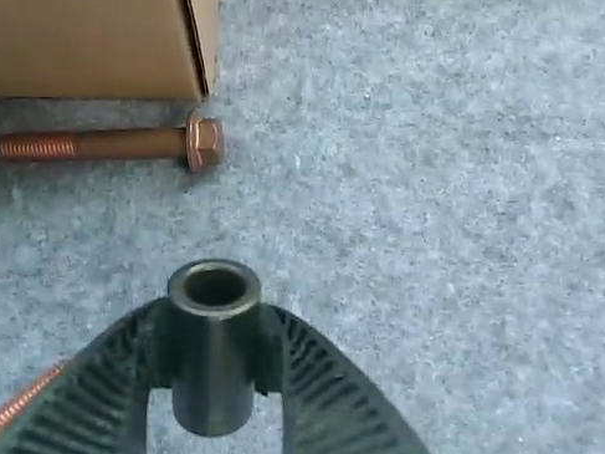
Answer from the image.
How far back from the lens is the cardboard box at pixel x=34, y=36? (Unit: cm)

It's roughly 15.1cm from the lens.

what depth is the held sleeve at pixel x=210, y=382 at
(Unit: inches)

It's roughly 4.5in from the lens.

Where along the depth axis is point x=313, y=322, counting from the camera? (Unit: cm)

I'd estimate 17.4cm.

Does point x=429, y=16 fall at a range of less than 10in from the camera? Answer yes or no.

Yes.

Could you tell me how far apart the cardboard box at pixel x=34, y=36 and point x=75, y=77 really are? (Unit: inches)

That's roughly 0.9in.

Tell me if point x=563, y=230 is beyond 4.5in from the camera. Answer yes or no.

Yes.

